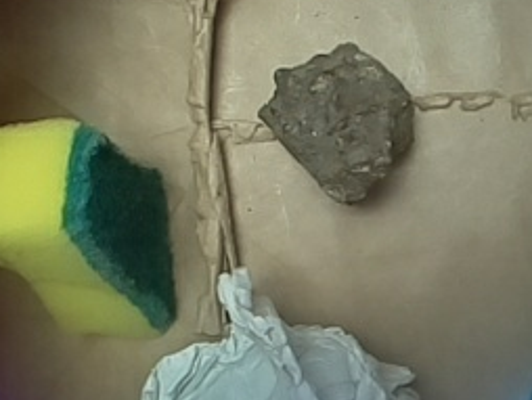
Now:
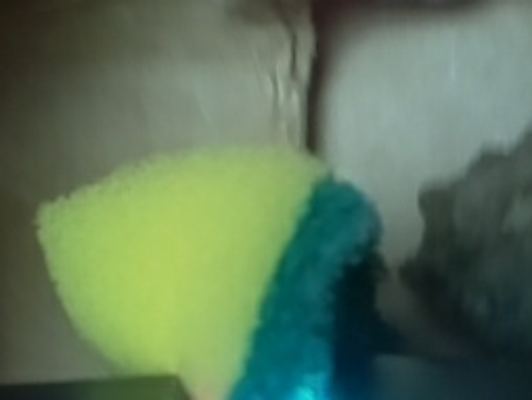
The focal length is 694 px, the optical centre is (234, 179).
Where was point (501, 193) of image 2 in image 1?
[314, 73]
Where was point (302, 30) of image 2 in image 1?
out of view
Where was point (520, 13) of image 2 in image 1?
out of view
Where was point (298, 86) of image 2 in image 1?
[208, 16]
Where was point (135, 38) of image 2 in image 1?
out of view
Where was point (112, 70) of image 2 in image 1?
[92, 0]
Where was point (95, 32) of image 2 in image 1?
out of view
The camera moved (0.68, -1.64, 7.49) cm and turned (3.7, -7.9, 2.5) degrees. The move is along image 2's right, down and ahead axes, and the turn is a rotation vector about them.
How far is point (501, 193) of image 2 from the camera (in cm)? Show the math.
Same point in image 1: (314, 73)
Lens distortion: small
Corrected for the turn = (314, 73) rotated by (-3.7, 7.9, -2.5) degrees = (408, 111)
Parallax in x = 408 - 501 = -93 px
Pixels from centre = 408 - 234 = 174 px
Depth = (focal length × move right - pixels from centre × move ahead) / parallax = (694 × 0.68 - 174 × 7.49) / (-93) = (471.92 - 1303.26) / (-93) = -831.34 / (-93) = 8.9 cm
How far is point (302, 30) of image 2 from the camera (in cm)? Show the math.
Same point in image 1: out of view, so can't triangulate
Estimated depth ≈ 10.6 cm
